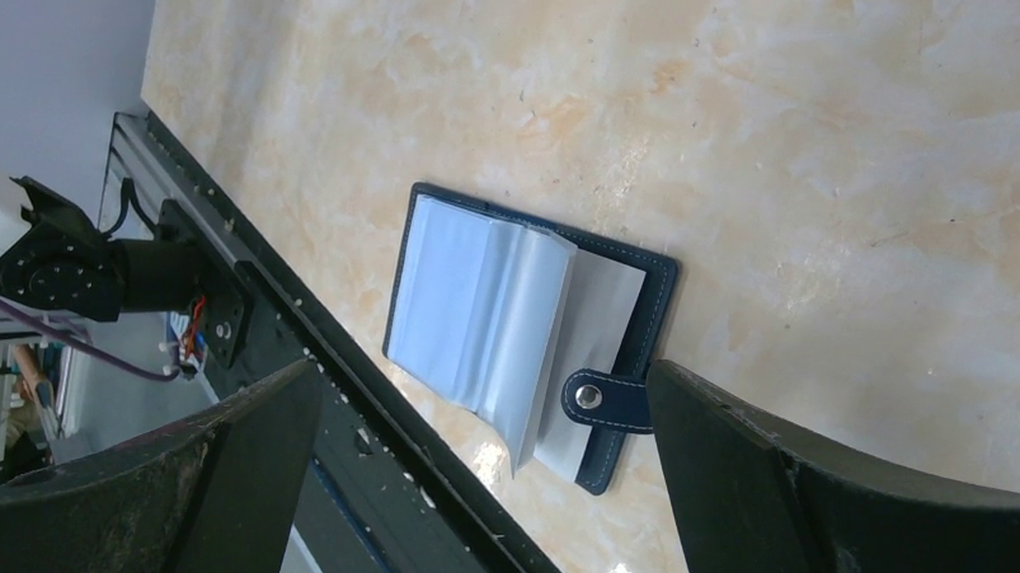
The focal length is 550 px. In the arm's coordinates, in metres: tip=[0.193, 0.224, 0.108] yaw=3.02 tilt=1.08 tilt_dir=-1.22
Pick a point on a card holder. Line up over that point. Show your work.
Card holder: at (615, 418)
Where the gripper would land: (633, 353)
Error right in the picture ≈ 0.001 m
Error up in the picture ≈ -0.023 m
Picture right, in the arm's axes = (cos(yaw), sin(yaw)) = (cos(3.02), sin(3.02)) = (-0.993, 0.121)
Picture up, in the arm's axes = (-sin(yaw), cos(yaw)) = (-0.121, -0.993)
Move = error right · picture right + error up · picture up = 0.001 · (-0.993, 0.121) + (-0.023) · (-0.121, -0.993) = (0.002, 0.023) m
New position = tip + move = (0.193, 0.224) + (0.002, 0.023) = (0.195, 0.247) m
Distance to move = √(0.002² + 0.023²) = 0.023 m
Lined up before the move (within 0.02 m)? 0.023 ≥ 0.02, so no
